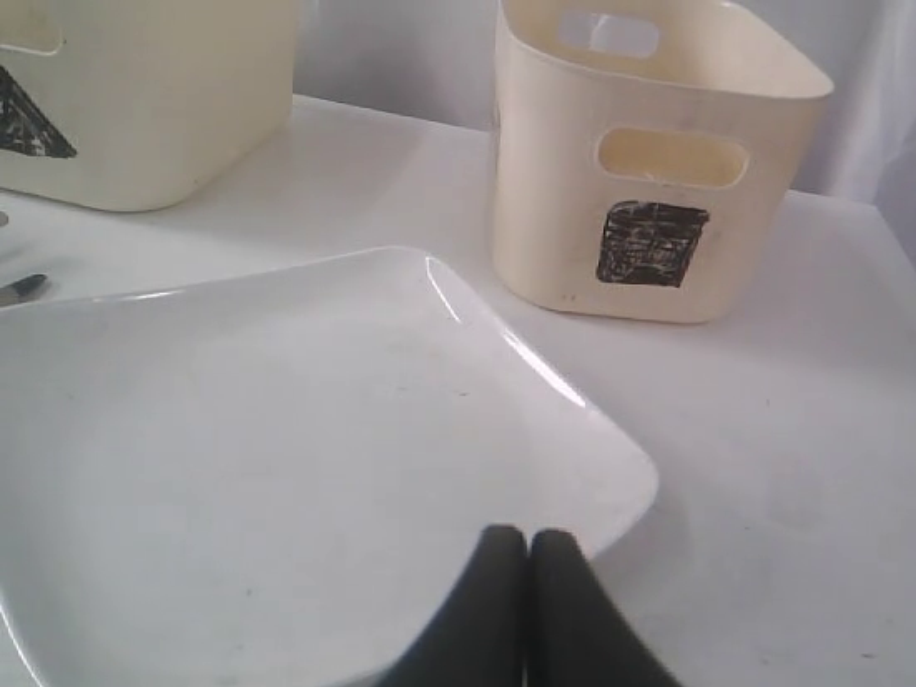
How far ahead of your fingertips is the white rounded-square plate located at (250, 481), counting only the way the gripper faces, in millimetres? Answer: 212 millimetres ahead.
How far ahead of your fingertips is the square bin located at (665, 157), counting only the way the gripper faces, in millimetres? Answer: 368 millimetres ahead.
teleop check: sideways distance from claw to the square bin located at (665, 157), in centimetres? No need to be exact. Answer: 8 centimetres right, more or less.
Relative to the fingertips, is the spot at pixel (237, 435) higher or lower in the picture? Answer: The spot at pixel (237, 435) is higher in the picture.
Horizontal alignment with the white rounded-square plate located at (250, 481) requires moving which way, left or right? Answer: left
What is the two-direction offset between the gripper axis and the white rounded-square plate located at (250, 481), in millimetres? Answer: The gripper should go 117 millimetres left and 99 millimetres down.
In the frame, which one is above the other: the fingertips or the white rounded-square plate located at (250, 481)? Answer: The white rounded-square plate located at (250, 481) appears above the fingertips in the frame.
